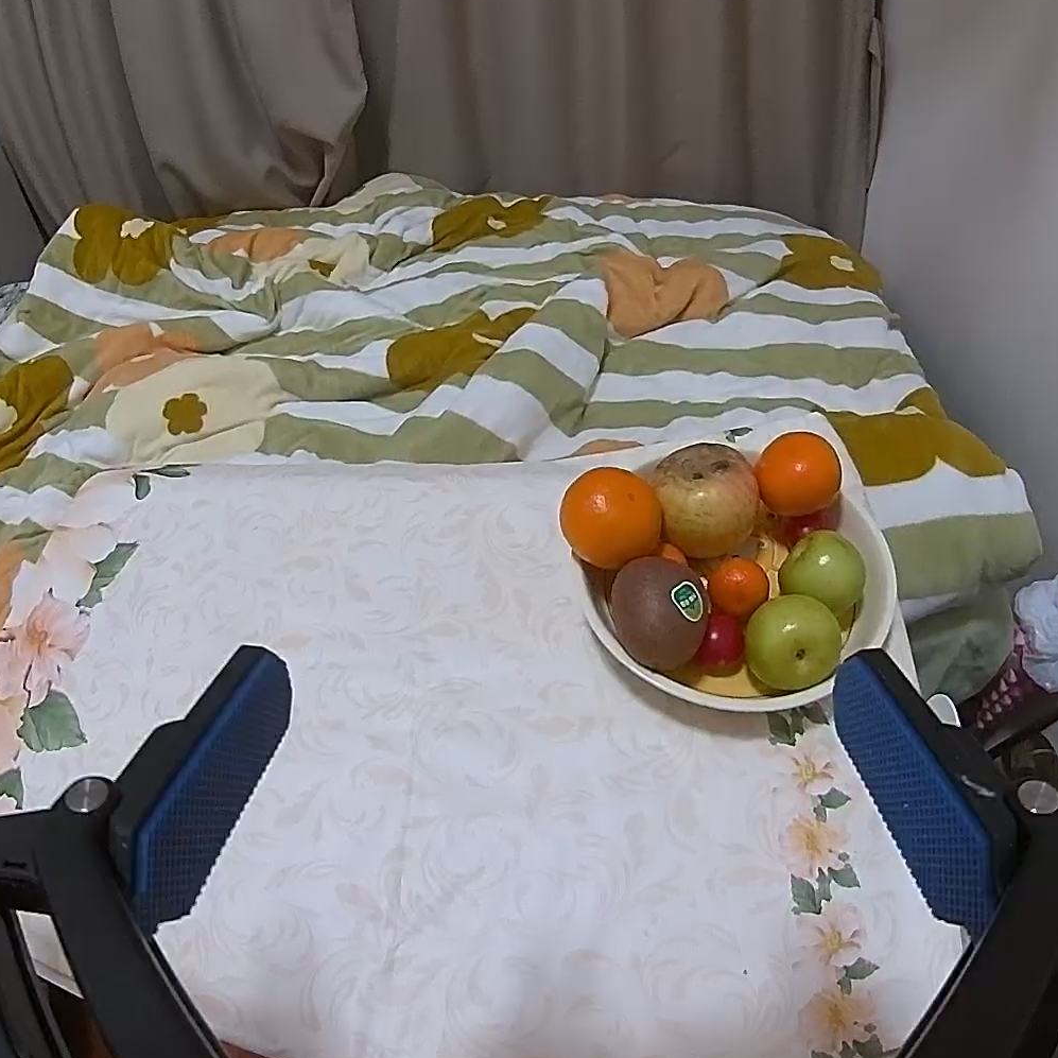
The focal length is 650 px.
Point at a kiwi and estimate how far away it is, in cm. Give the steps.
Location: (657, 611)
Edge pixels: (631, 657), (684, 564)
Size in pixels = √((684 − 631)² + (657 − 564)²) = 107 px
Actual size ≈ 5.6 cm
Depth = focal length × actual size ÷ size in pixels = 650 × 5.6 ÷ 107 = 34.0 cm
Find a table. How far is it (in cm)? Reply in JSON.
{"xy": [449, 808], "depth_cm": 30.6}
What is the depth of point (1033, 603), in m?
0.66
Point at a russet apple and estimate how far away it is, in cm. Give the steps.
Location: (704, 498)
Edge pixels: (691, 446), (723, 555)
Size in pixels = √((723 − 691)² + (555 − 446)²) = 114 px
Actual size ≈ 7.0 cm
Depth = focal length × actual size ÷ size in pixels = 650 × 7.0 ÷ 114 = 39.9 cm
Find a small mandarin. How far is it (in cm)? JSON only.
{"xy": [740, 584], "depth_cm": 35.7}
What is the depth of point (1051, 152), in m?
0.63
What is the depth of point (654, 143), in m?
1.34
